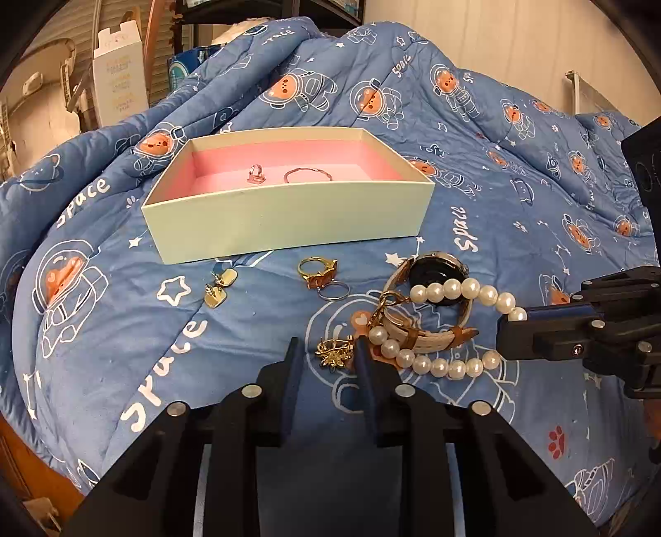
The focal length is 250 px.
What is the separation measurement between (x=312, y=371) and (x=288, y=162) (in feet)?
0.779

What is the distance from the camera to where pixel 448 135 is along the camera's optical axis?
1.290ft

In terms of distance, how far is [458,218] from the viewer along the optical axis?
225 millimetres

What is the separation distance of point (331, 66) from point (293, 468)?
447mm

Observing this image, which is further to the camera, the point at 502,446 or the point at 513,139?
the point at 513,139

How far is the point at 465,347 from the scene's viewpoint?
0.129 m

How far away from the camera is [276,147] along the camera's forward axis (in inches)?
9.82

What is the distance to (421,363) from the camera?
4.52 inches

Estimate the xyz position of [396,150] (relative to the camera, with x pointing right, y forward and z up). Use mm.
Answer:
(100, 340, 192)

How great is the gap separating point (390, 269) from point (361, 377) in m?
0.094

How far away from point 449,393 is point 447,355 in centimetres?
2.4

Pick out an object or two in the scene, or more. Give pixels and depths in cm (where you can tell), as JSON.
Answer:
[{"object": "box", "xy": [285, 223], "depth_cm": 15.7}, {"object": "thin plain ring", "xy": [334, 290]}, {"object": "thin bangle", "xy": [308, 174]}, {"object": "blue quilt", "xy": [517, 198], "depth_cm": 28.5}, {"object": "gold ring", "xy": [318, 271]}, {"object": "watch", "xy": [438, 277]}]

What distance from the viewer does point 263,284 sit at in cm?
15.0

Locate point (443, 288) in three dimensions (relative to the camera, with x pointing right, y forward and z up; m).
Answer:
(0.057, 0.119, -0.005)

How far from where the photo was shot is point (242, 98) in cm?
29.0

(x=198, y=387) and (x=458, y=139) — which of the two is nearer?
(x=198, y=387)

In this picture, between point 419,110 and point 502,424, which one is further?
point 419,110

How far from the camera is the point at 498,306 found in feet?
0.321
